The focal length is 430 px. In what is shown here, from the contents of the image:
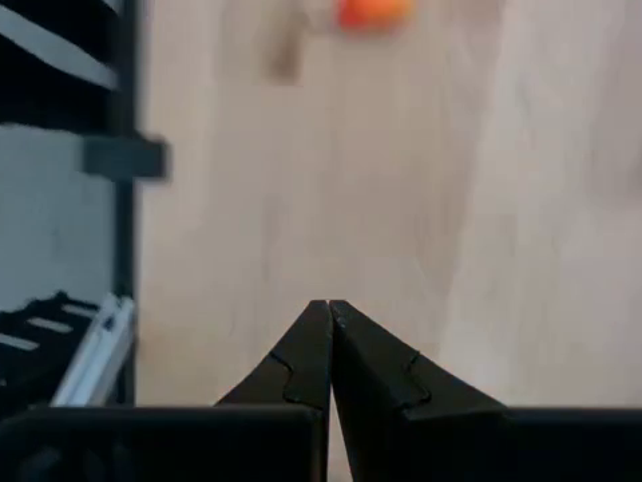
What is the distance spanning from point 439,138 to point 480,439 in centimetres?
20.0

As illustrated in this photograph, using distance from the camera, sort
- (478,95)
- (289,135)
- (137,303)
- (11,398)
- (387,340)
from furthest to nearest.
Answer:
(11,398)
(137,303)
(289,135)
(478,95)
(387,340)

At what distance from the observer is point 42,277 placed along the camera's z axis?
38.05 inches

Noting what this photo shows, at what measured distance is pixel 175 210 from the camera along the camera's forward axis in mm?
254

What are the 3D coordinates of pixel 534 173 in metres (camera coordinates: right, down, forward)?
(0.101, -0.032, 0.215)

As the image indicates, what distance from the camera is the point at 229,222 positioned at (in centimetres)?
24.9

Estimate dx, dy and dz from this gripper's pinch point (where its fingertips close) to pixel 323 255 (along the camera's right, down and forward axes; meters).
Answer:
(0.000, -0.011, 0.132)

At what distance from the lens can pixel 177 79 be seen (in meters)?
0.240

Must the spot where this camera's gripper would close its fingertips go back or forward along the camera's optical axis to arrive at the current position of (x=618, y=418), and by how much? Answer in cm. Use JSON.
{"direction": "back", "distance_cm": 7.3}

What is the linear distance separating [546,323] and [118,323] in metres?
0.245

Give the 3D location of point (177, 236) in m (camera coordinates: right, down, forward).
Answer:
(-0.088, -0.003, 0.257)

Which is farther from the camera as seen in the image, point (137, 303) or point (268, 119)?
point (137, 303)

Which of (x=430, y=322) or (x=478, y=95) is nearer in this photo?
(x=478, y=95)

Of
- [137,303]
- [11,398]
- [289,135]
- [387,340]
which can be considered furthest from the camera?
[11,398]

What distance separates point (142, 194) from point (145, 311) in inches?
2.97

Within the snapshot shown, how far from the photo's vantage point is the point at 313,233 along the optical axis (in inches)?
9.48

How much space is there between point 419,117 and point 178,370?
210mm

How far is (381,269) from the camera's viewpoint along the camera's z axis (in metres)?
0.237

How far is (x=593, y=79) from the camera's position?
20.4 centimetres

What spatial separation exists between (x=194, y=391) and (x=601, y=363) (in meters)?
0.229

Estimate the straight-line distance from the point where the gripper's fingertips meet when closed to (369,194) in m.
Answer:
0.132

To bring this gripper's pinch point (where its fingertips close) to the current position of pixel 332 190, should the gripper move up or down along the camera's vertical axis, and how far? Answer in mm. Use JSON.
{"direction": "up", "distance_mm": 46}

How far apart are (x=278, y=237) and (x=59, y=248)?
2.939 feet

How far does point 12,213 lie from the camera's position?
3.095ft

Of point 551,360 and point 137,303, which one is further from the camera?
point 137,303

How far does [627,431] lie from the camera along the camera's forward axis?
0.034m

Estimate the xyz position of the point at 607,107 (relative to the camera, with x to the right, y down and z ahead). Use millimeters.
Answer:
(128, -60, 205)
